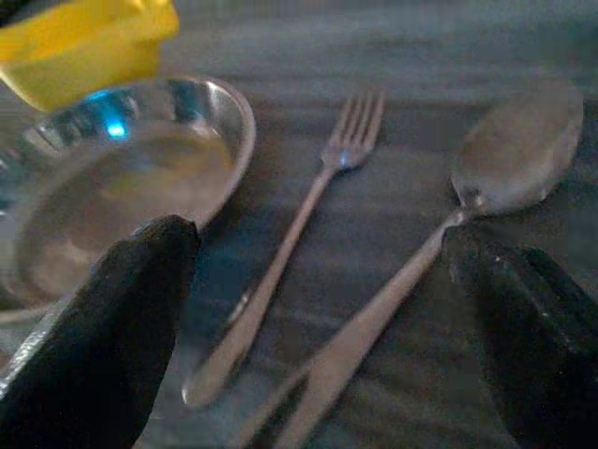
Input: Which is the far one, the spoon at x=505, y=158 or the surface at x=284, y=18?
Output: surface at x=284, y=18
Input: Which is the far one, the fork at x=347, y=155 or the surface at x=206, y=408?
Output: fork at x=347, y=155
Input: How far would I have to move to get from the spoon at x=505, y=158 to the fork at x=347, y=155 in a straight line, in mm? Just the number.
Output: 67
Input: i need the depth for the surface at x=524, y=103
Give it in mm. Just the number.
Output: 175
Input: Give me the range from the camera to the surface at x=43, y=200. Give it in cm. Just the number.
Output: 20.8
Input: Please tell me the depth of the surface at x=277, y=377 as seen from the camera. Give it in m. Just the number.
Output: 0.120
